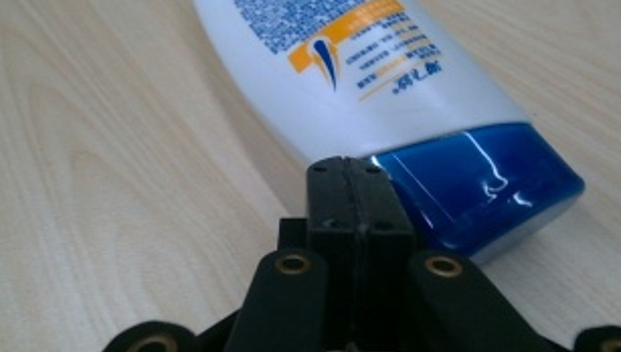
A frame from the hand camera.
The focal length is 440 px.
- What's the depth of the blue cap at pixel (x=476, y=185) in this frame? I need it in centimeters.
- 10.7 centimeters
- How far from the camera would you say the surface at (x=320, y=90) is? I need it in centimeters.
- 12.3 centimeters
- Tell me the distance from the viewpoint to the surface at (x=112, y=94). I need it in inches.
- 6.5 inches
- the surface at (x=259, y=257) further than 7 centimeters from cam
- Yes
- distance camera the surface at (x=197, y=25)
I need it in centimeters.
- 17.6 centimeters
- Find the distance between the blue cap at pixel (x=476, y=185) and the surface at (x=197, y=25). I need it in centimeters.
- 12.7 centimeters
